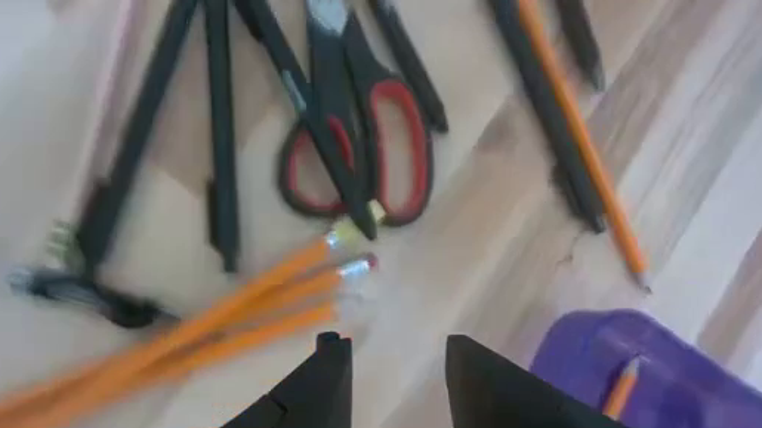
In this image, the red-and-black-handled scissors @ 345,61 sit on the gripper's left.
With respect to the gripper tips, the lateral displacement of the orange pencil @ 635,258 is 14 cm to the right.
In the wrist camera image, the vertical offset of the red-and-black-handled scissors from the gripper's pointing line is 7 cm up.
